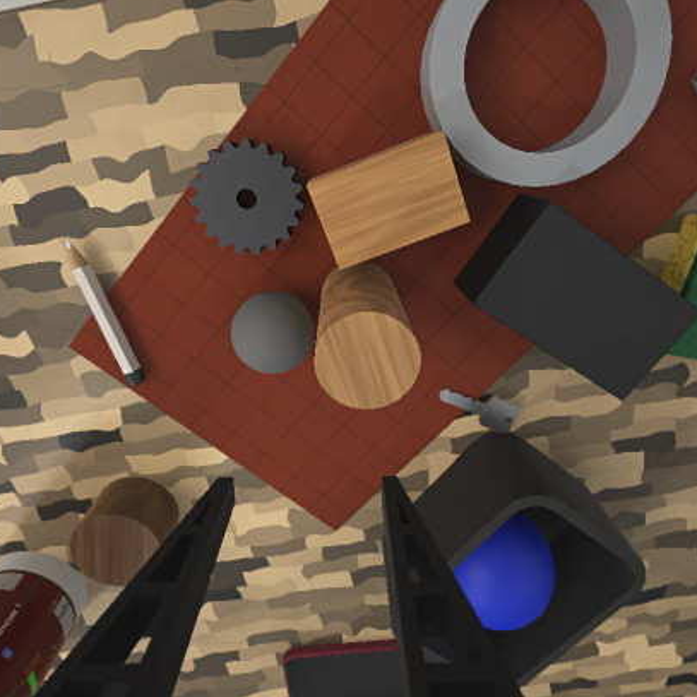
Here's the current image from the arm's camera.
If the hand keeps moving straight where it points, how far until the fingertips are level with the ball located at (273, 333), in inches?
4.4 in
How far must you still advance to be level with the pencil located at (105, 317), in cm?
14.1 cm
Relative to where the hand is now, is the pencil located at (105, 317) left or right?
Left
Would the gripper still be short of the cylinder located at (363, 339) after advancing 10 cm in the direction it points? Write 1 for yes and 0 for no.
0
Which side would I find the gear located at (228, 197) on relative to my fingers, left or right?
Left
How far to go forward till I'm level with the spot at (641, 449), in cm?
16.4 cm
